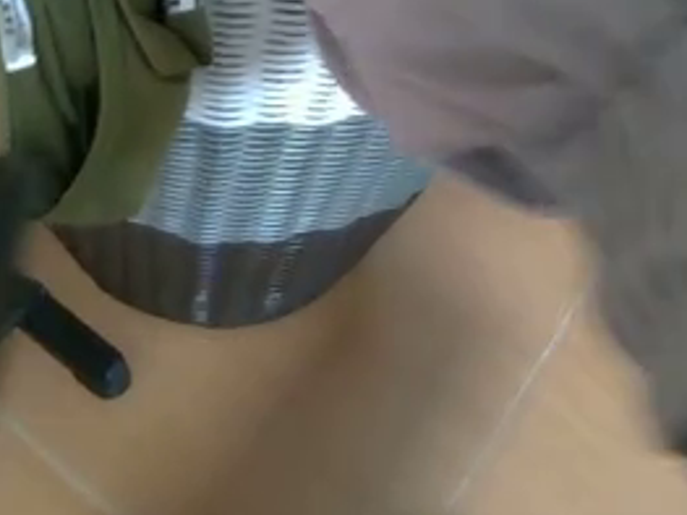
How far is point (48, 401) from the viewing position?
0.763m

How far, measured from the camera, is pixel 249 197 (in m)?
0.603

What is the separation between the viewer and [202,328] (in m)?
0.823

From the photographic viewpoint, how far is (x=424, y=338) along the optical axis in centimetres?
86.2

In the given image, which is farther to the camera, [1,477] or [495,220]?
[495,220]

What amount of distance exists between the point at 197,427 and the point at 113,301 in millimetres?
151

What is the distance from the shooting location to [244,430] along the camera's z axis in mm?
782

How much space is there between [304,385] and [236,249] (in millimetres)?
195

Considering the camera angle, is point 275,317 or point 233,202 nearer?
point 233,202

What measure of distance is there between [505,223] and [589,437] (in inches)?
9.39

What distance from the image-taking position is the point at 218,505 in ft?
2.444

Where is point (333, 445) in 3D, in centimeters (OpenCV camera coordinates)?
(-1.3, 17.0, 79.1)

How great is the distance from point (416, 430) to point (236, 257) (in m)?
0.256

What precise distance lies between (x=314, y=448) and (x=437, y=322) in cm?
18.4

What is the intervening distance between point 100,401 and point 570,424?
445 millimetres

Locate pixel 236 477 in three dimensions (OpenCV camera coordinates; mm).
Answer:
(-98, 193, 759)

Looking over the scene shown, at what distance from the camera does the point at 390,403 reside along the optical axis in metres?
0.822

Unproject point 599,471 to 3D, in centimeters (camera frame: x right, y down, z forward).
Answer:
(23.3, 19.7, 83.0)

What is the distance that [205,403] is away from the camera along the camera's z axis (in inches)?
31.01

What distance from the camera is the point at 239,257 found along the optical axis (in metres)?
0.687
